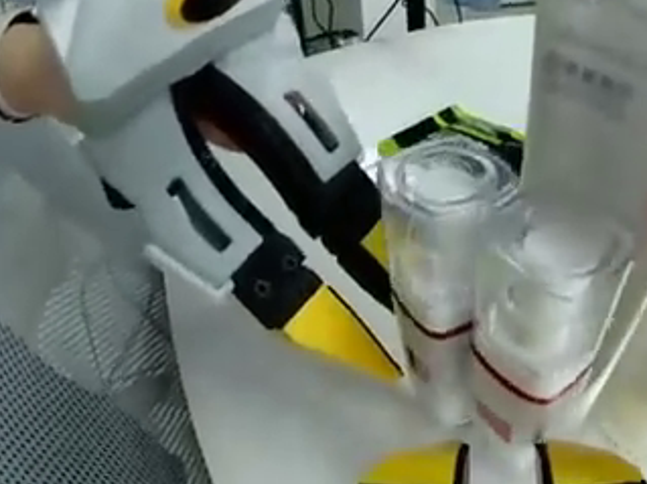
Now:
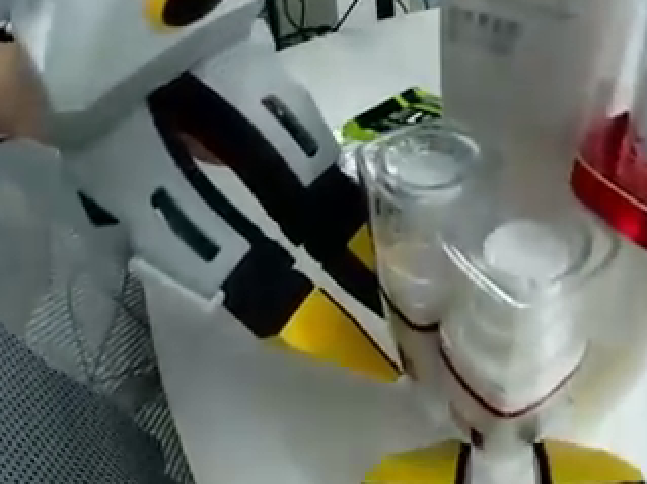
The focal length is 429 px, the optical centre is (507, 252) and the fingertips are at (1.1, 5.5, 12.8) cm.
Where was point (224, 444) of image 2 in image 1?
[236, 440]
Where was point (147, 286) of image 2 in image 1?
[163, 281]
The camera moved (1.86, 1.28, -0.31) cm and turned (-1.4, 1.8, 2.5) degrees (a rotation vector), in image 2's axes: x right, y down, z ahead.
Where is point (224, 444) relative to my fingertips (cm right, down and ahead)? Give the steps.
Same point in image 1: (236, 440)
Lens distortion: too large to triangulate
Depth by eye ≈ 14.5 cm
Right of the camera ≈ -12.5 cm
Down from the camera ≈ 8.5 cm
From the fingertips = (right, down, depth) − fingertips = (-12.5, 8.5, 14.5) − (1.1, 5.5, 12.8) = (-13.6, 3.0, 1.7) cm
Would the fingertips close on that exact spot? no
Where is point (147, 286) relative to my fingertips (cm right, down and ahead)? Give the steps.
Same point in image 1: (163, 281)
Lens distortion: too large to triangulate
Depth by eye ≈ 19.6 cm
Right of the camera ≈ -22.4 cm
Down from the camera ≈ 2.1 cm
From the fingertips = (right, down, depth) − fingertips = (-22.4, 2.1, 19.6) − (1.1, 5.5, 12.8) = (-23.5, -3.4, 6.8) cm
Would the fingertips close on that exact spot? no
